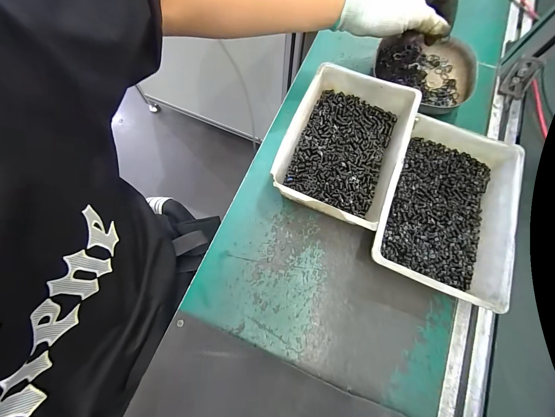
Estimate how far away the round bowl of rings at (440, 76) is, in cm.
38.4
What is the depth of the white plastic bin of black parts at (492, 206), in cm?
30.5
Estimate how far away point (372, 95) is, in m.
0.305
